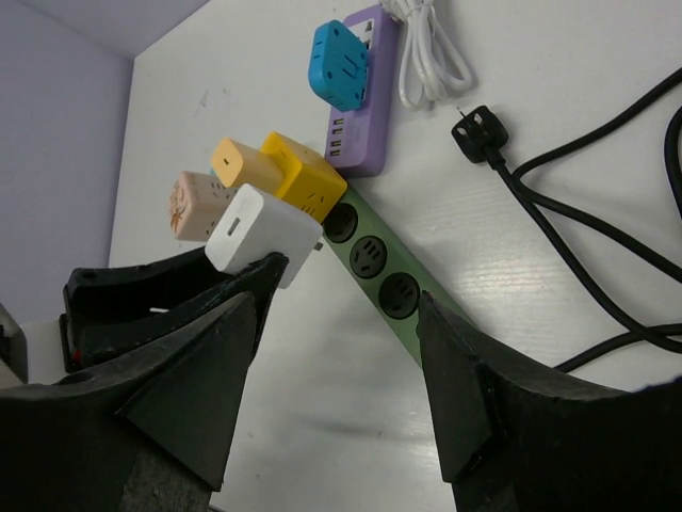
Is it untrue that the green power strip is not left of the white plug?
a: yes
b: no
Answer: b: no
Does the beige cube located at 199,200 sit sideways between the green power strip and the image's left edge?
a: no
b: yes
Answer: b: yes
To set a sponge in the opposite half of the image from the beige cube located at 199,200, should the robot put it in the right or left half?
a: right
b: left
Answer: a: right
